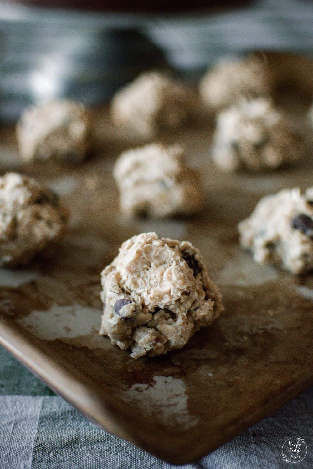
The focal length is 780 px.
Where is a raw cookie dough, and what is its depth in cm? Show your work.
Pixel: (156, 295)
Opposite edges: (123, 349), (189, 243)
Size in the image = √((189 - 123)² + (349 - 243)²) = 125 px
True size ≈ 4.2 cm
Distance = focal length · true size / size in the image = 780 · 4.2 / 125 = 26.2 cm
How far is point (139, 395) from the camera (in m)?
0.242
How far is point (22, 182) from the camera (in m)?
0.309
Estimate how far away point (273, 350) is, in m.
0.262
